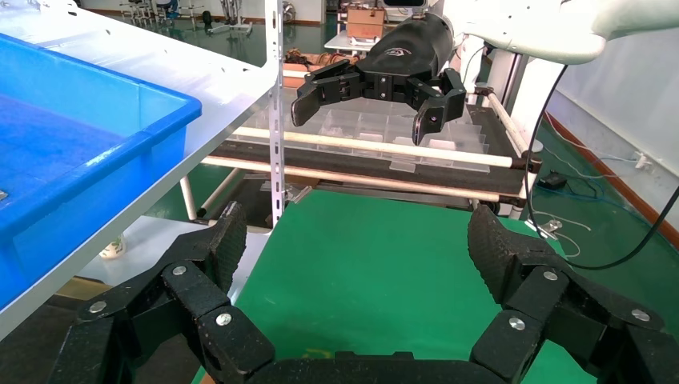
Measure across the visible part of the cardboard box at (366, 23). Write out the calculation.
Physical size ≈ 33.2 cm
Edges: (347, 23), (383, 23)
Size in pixels = 383 - 347 = 36 px
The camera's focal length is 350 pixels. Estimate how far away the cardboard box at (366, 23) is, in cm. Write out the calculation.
Distance = focal length * physical size / size in pixels = 350 * 33.2 / 36 = 322.8 cm
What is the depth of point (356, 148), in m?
1.004
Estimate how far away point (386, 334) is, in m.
0.570
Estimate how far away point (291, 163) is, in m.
1.029
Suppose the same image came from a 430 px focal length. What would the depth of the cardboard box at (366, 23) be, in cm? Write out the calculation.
Distance = focal length * physical size / size in pixels = 430 * 33.2 / 36 = 396.6 cm
